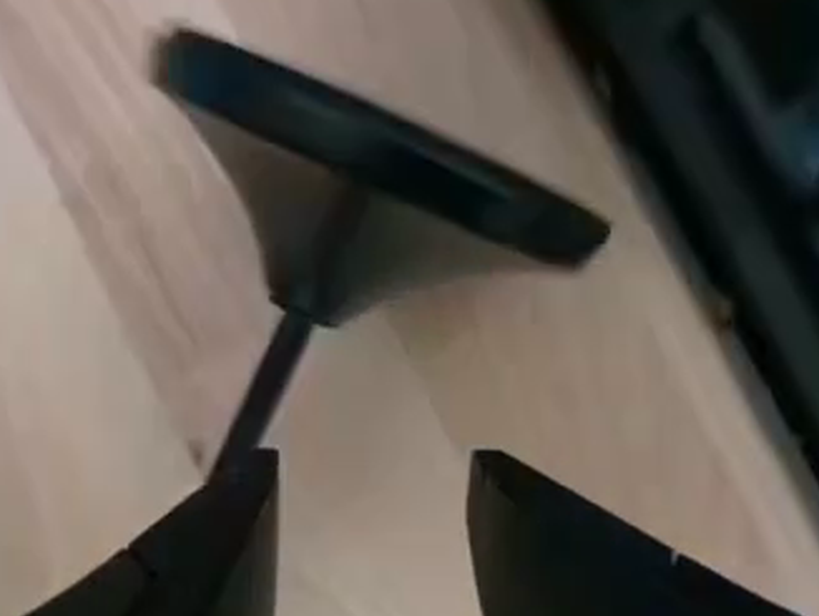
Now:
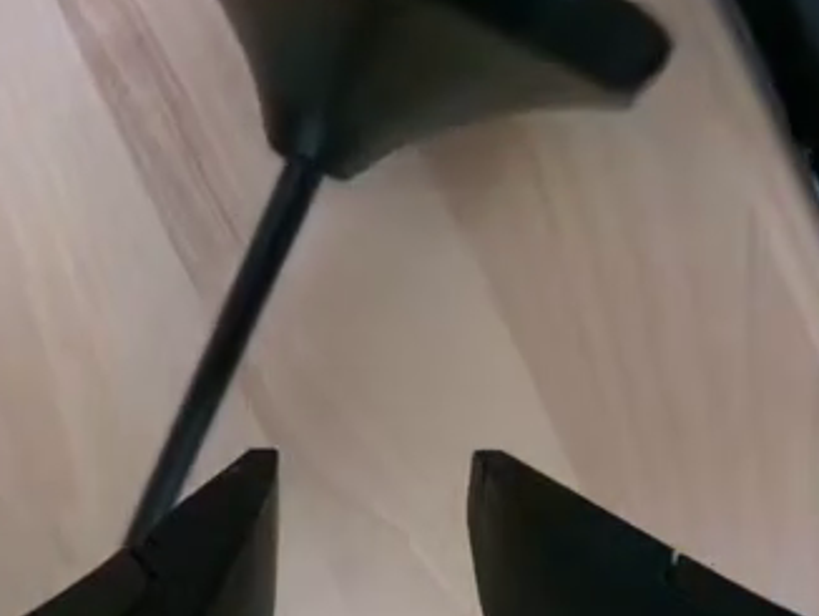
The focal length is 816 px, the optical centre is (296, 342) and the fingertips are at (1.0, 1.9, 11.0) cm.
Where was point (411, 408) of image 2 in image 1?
[366, 505]
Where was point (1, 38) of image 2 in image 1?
out of view
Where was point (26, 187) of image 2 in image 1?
[5, 304]
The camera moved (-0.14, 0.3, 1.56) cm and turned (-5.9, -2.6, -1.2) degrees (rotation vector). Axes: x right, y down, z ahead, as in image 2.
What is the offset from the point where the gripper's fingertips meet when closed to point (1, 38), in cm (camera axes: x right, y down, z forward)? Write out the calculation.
Same point in image 1: out of view, so can't triangulate
Estimated depth ≈ 15.1 cm
Right of the camera = (x - centre x) * depth / focal length = (1 - 296) * 15.1 / 816 = -5.5 cm
Down from the camera = (y - centre y) * depth / focal length = (38 - 342) * 15.1 / 816 = -5.6 cm
From the fingertips = (right, down, depth) - fingertips = (-5.5, -5.6, 15.1) - (1.0, 1.9, 11.0) = (-6.5, -7.5, 4.1) cm
Is that point where the fingertips would close? no
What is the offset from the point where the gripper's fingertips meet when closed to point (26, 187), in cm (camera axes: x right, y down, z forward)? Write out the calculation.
Same point in image 1: (5, 304)
Lens distortion: small
With the camera's turn undone = (5, 304) rotated by (5.9, 2.6, 1.2) degrees = (45, 215)
Disparity in y = 215 - 187 = 28 px
Pixels from centre = 215 - 342 = -127 px
Depth = (focal length * move down - pixels from centre * move ahead) / disparity = (816 * 0.3 - (-127) * 1.56) / 28 = (244.8 - (-198.12)) / 28 = 442.92 / 28 = 15.8 cm
Right of the camera = (x - centre x) * depth / focal length = (26 - 296) * 15.8 / 816 = -5.2 cm
Down from the camera = (y - centre y) * depth / focal length = (187 - 342) * 15.8 / 816 = -3.0 cm
From the fingertips = (right, down, depth) - fingertips = (-5.2, -3.0, 15.8) - (1.0, 1.9, 11.0) = (-6.2, -4.9, 4.8) cm
Is that point where the fingertips would close? no
